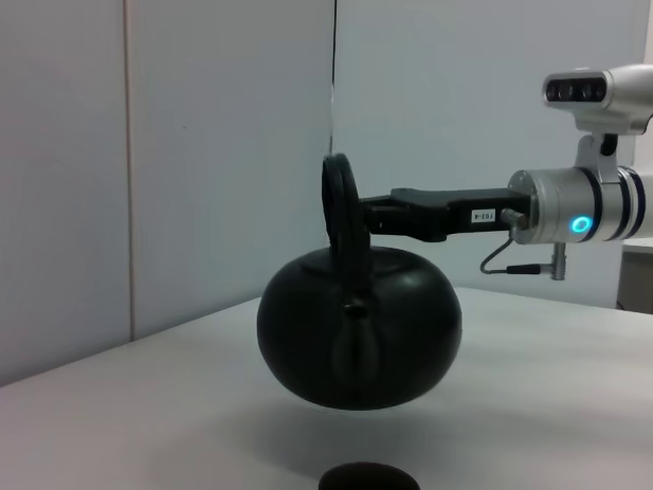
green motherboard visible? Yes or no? no
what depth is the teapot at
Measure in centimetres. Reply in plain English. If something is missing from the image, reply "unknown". In this image, the depth of the teapot is roughly 34.6 cm.
